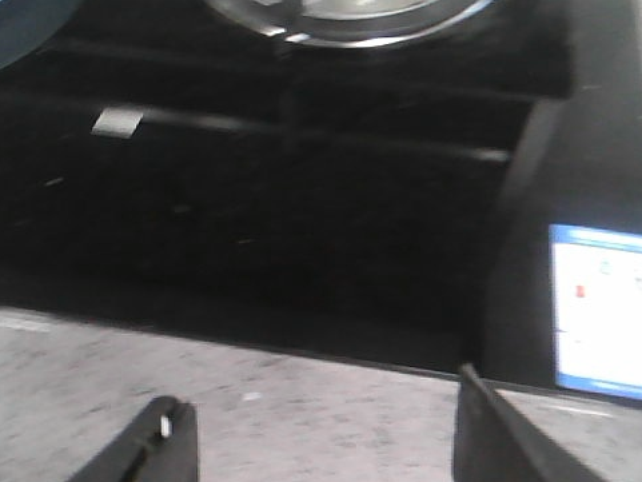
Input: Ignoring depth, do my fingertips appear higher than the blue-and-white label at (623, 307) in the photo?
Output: No.
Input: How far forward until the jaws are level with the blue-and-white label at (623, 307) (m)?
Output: Roughly 0.12 m ahead of the tips.
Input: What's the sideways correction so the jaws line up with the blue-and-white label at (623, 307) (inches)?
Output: Estimate: 4 in to the right.
